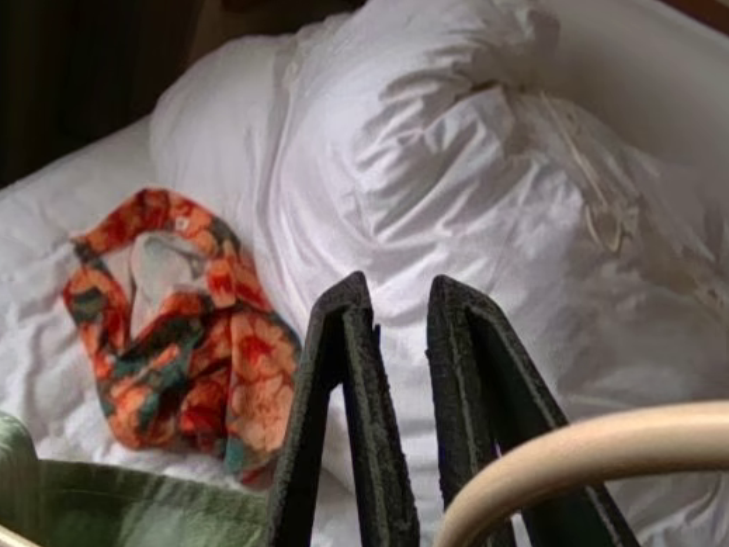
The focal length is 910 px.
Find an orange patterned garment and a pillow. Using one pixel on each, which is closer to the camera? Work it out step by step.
Orange patterned garment: at (193, 363), depth ~ 101.4 cm
Pillow: at (691, 96), depth ~ 130.7 cm
Comparison: 101.4 < 130.7
Closer to the camera: orange patterned garment
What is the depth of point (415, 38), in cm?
108.9
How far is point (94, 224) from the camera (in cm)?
127.3
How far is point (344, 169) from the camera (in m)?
1.045
